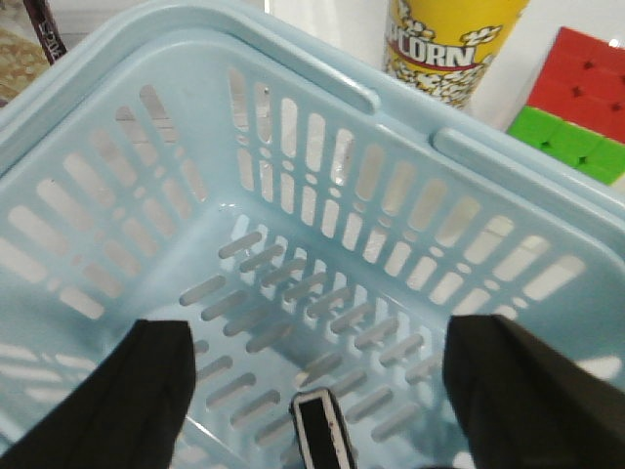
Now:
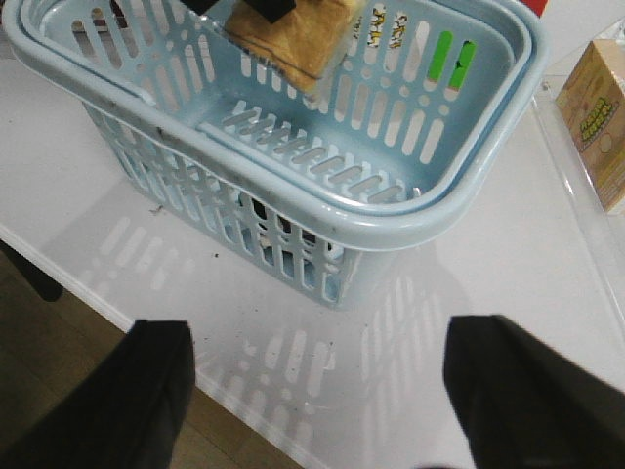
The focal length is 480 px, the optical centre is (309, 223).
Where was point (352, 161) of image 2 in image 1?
[385, 312]
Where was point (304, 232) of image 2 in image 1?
out of view
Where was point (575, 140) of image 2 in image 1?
out of view
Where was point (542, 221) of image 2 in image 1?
out of view
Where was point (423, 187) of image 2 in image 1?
hidden
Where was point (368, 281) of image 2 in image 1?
out of view
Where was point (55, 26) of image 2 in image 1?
out of view
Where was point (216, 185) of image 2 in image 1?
out of view
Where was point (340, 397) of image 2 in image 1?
out of view
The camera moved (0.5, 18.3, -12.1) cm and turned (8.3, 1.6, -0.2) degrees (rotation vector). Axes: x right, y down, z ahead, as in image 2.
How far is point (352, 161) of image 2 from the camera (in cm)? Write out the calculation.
Same point in image 1: (385, 312)
Lens distortion: small
Corrected for the turn = (385, 312) rotated by (-8.3, -1.6, 0.2) degrees = (374, 386)
Shift in y = 386 − 161 = 225 px
Pixels from centre = 386 − 223 = 163 px
Depth = (focal length × move down − pixels from centre × move ahead) / shift = (480 × 18.3 − 163 × (-12.1)) / 225 = (8784 − (-1972.3)) / 225 = 10756.3 / 225 = 47.8 cm
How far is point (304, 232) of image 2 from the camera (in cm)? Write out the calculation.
Same point in image 1: out of view, so can't triangulate
Depth by eye ≈ 32.0 cm
